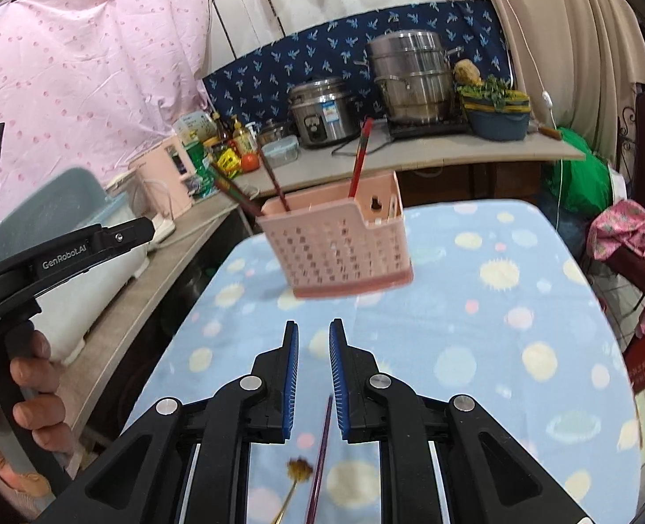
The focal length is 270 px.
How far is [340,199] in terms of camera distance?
37.2cm

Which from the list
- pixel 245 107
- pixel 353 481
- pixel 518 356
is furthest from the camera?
pixel 245 107

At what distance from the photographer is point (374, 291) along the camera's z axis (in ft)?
1.255

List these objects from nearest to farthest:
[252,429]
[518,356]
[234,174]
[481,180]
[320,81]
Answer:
[252,429]
[518,356]
[481,180]
[320,81]
[234,174]

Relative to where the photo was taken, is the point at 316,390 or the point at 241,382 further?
the point at 316,390

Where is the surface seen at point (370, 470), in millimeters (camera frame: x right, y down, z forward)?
(47, 193, 198)

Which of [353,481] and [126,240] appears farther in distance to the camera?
[353,481]

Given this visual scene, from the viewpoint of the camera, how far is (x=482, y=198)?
2.575 feet

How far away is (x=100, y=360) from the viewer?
1.077 ft

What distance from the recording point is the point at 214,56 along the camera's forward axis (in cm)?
106.0

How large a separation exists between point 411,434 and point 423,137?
91.9 centimetres

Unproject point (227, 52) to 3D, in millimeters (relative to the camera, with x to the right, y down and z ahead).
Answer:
(-480, -1086, 1046)

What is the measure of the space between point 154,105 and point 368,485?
1314 millimetres

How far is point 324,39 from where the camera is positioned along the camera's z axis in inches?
35.02

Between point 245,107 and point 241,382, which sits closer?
point 241,382

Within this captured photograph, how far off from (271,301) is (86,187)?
1.861 feet

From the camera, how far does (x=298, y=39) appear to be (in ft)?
2.965

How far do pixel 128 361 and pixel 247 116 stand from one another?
121.6cm

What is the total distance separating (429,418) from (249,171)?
3.509 feet

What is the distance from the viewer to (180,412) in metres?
0.060

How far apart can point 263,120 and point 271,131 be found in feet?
0.706

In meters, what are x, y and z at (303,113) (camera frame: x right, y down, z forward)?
(-0.066, -0.541, 0.892)

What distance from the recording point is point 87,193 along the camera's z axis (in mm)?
488
